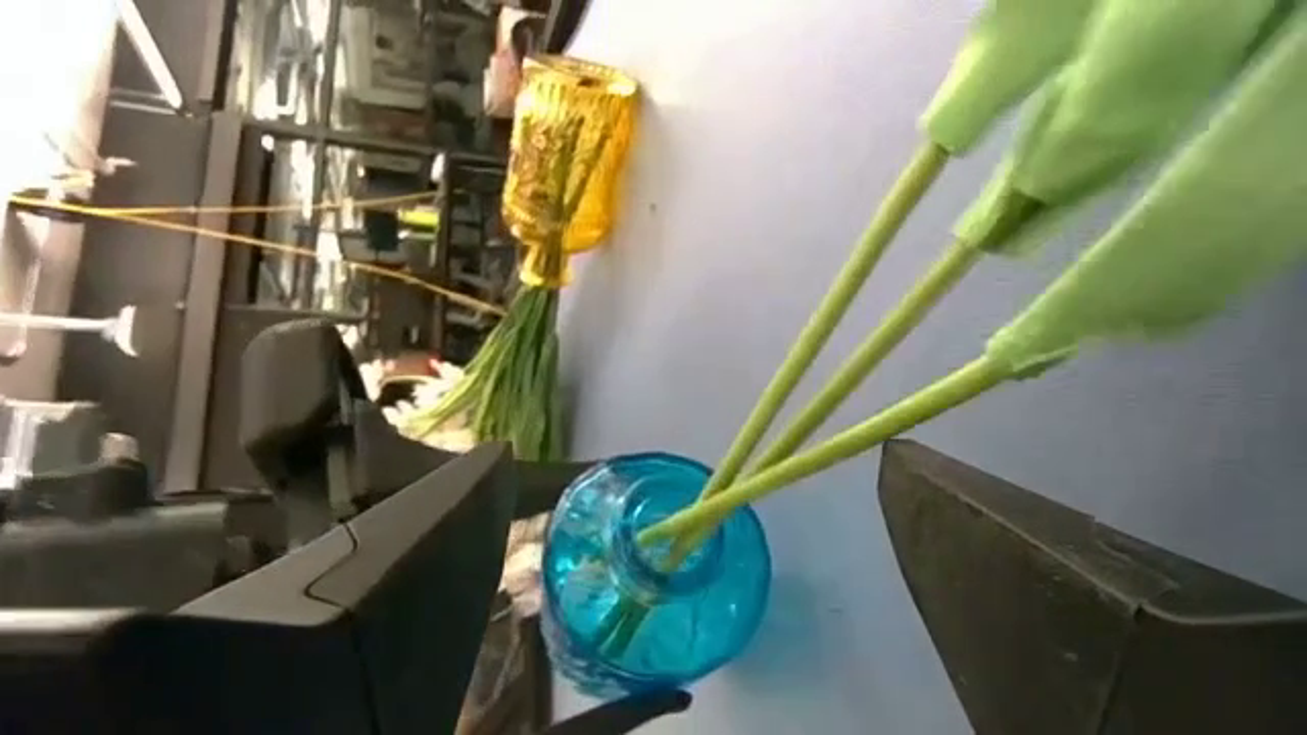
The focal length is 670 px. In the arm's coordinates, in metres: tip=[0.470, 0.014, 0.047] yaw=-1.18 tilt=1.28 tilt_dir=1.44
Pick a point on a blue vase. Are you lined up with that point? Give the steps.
Blue vase: at (697, 605)
Spot straight below the gripper: (979, 472)
Offset right in the image: about -0.059 m
Offset up in the image: about -0.034 m
Image right, in the arm's axes = (cos(yaw), sin(yaw)) = (cos(-1.18), sin(-1.18)) = (0.381, -0.925)
Image up, in the arm's axes = (-sin(yaw), cos(yaw)) = (0.925, 0.381)
Move = offset right * image right + offset up * image up = -0.059 * (0.381, -0.925) + (-0.034) * (0.925, 0.381) = (-0.054, 0.042) m
Target = tip + move = (0.470, 0.014) + (-0.054, 0.042) = (0.416, 0.056) m
Distance to move = sqrt((-0.054)^2 + 0.042^2) = 0.068 m
Lined up (within 0.02 m)? 0.068 >= 0.02, so no
